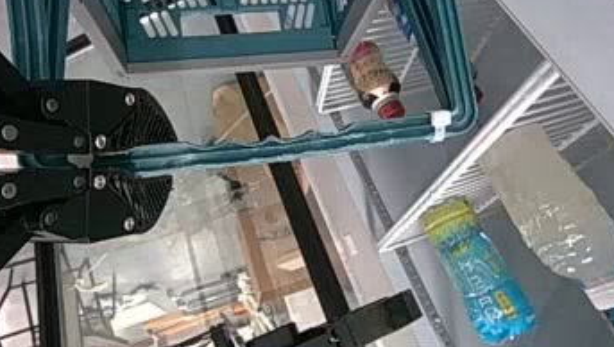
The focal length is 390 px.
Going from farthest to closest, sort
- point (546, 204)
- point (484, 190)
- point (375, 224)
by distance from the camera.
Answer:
1. point (375, 224)
2. point (484, 190)
3. point (546, 204)

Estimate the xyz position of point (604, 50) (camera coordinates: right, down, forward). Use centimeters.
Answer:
(14.1, -5.8, 18.4)

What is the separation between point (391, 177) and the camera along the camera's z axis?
29.40 inches

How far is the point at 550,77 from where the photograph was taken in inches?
10.36

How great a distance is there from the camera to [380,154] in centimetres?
76.7

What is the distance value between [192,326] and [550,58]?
0.73 m

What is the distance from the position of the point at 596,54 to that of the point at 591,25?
1.4cm

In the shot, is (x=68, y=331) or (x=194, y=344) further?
(x=68, y=331)

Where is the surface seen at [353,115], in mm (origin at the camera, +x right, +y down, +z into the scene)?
(95, -120, 796)

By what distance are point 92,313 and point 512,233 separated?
31.90 inches

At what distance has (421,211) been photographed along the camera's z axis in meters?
0.47

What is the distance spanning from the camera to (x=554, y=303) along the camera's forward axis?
644mm

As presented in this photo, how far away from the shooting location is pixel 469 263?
46.1 centimetres

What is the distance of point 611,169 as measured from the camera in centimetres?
58.5

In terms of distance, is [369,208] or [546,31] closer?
[546,31]

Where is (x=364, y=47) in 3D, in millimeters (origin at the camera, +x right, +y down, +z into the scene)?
(90, -198, 604)

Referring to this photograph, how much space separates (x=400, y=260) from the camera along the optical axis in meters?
0.67

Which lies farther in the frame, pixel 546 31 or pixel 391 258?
pixel 391 258

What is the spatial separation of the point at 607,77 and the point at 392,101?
1.298 ft

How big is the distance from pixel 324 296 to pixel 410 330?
0.14 metres

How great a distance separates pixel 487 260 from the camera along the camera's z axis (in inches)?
18.03

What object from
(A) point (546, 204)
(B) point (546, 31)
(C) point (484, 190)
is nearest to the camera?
(B) point (546, 31)

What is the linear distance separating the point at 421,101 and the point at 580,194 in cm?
51.9
